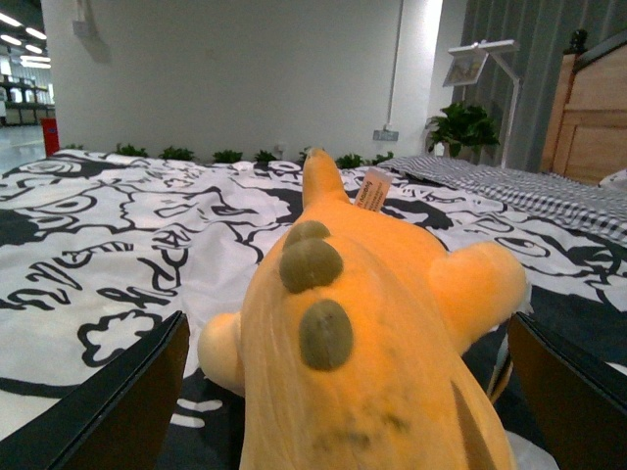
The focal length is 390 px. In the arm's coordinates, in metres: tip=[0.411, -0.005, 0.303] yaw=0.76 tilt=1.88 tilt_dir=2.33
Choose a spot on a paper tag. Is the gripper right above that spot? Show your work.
Paper tag: pixel (372, 191)
Spot straight below the gripper: (342, 397)
Offset right in the image: about 0.038 m
Offset up in the image: about 0.210 m
Image right, in the arm's axes = (cos(yaw), sin(yaw)) = (cos(0.76), sin(0.76)) = (0.725, 0.689)
Image up, in the arm's axes = (-sin(yaw), cos(yaw)) = (-0.689, 0.725)
Move = offset right * image right + offset up * image up = 0.038 * (0.725, 0.689) + 0.210 * (-0.689, 0.725) = (-0.117, 0.178) m
Goal = tip + move = (0.411, -0.005) + (-0.117, 0.178) = (0.294, 0.173) m
Length of the move = sqrt((-0.117)^2 + 0.178^2) = 0.213 m
Lined up (within 0.02 m)? 0.213 >= 0.02, so no
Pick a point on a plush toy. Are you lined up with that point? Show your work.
Plush toy: pixel (392, 284)
Spot straight below the gripper: (342, 397)
Offset right in the image: about 0.022 m
Offset up in the image: about 0.047 m
Image right, in the arm's axes = (cos(yaw), sin(yaw)) = (cos(0.76), sin(0.76)) = (0.725, 0.689)
Image up, in the arm's axes = (-sin(yaw), cos(yaw)) = (-0.689, 0.725)
Move = offset right * image right + offset up * image up = 0.022 * (0.725, 0.689) + 0.047 * (-0.689, 0.725) = (-0.016, 0.049) m
Goal = tip + move = (0.411, -0.005) + (-0.016, 0.049) = (0.395, 0.044) m
Length of the move = sqrt((-0.016)^2 + 0.049^2) = 0.052 m
Lined up (within 0.02 m)? 0.052 >= 0.02, so no
